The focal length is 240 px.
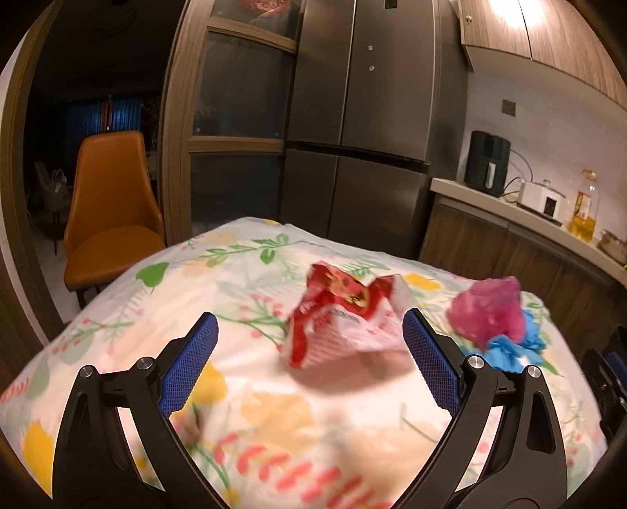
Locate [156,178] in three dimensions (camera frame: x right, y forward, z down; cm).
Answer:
(-68.8, 86.6, -31.5)

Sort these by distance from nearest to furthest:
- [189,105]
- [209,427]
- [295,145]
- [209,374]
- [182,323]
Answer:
[209,427], [209,374], [182,323], [189,105], [295,145]

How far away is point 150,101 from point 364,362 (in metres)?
2.827

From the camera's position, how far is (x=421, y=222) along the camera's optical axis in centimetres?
84.7

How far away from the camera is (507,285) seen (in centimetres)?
19.8

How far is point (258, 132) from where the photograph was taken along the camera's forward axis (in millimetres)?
1093

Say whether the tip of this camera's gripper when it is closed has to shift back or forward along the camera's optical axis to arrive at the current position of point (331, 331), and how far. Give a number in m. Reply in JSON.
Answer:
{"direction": "forward", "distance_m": 0.022}

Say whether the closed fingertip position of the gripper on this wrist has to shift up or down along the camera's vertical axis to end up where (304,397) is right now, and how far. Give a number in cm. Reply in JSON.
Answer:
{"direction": "down", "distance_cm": 8.3}

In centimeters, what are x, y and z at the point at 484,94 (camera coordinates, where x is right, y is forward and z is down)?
(100.3, 88.3, -89.7)

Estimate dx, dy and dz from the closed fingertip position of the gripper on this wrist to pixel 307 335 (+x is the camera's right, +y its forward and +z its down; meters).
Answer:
(-0.002, 0.034, 0.027)

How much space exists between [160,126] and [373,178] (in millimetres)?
878

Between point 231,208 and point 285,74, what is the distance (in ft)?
2.596

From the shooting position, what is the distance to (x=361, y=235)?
3.098 ft

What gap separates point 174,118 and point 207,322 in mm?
979

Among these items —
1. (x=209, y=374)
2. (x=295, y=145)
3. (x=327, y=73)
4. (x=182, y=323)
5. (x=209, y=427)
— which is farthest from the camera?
(x=295, y=145)

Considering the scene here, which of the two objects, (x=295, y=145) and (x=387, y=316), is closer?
(x=387, y=316)

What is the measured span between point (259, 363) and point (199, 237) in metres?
0.315

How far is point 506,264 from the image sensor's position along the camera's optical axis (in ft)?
2.170

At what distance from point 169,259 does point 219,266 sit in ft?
0.308

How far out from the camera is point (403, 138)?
719 mm

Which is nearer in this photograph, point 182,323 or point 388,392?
point 388,392

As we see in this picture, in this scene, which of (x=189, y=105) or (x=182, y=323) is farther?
(x=189, y=105)

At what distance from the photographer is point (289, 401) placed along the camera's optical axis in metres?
0.158

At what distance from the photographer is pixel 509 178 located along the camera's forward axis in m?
0.918

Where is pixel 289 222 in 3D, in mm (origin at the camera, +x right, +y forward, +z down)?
(-113, 1238, -139)

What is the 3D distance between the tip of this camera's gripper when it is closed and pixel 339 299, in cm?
3.7

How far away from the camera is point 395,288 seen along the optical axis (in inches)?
8.40
